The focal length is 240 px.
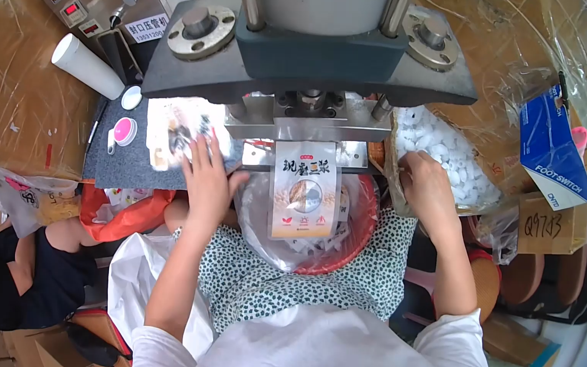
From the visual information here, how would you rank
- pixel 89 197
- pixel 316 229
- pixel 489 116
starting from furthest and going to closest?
pixel 89 197, pixel 316 229, pixel 489 116

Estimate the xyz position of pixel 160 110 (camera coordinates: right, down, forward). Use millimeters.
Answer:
(-256, -138, 385)

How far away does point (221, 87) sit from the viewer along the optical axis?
0.458 ft

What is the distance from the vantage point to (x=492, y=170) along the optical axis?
0.870 feet

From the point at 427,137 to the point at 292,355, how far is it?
361 millimetres

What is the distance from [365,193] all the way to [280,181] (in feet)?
1.041

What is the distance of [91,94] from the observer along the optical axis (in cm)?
36.8

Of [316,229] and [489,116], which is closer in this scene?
[489,116]

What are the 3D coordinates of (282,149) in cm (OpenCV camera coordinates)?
(-1.6, -5.0, 34.6)

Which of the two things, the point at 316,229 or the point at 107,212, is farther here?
the point at 107,212

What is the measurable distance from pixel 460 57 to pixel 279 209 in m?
0.290

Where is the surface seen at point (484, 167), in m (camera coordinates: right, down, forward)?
(0.299, -0.018, 0.278)

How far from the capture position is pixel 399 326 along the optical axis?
0.913m

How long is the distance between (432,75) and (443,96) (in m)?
0.016

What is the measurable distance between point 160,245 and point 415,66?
2.112 ft

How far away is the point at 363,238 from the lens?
564 millimetres

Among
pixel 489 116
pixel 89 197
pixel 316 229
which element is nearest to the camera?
pixel 489 116

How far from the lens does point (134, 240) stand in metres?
0.456

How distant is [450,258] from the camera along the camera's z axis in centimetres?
24.4

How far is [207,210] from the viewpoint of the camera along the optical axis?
0.343 m

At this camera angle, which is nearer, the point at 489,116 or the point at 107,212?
the point at 489,116

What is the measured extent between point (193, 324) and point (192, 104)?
52.4cm

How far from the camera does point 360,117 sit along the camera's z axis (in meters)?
0.281
